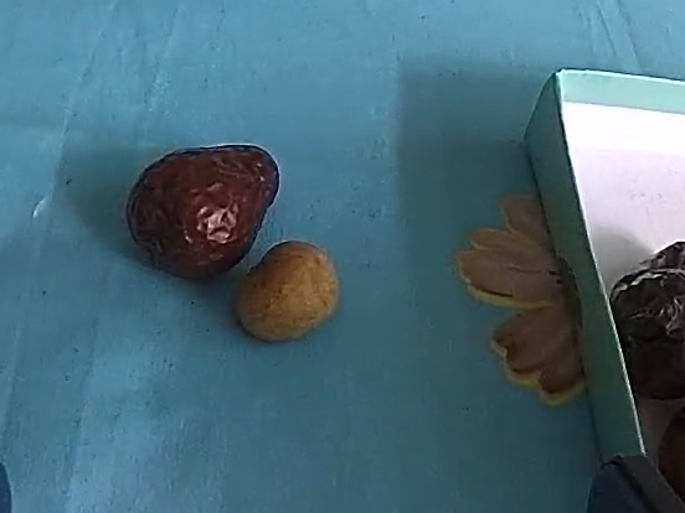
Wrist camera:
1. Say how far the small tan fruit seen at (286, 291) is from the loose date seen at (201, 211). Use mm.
I'd say 28 mm.
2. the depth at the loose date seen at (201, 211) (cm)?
That's 18.3 cm.
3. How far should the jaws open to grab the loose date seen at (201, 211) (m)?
Close to 0.033 m.
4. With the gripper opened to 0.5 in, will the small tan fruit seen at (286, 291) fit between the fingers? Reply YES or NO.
NO.
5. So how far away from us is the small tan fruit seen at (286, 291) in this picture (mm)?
181 mm, roughly.
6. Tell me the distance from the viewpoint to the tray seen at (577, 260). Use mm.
Depth: 190 mm.
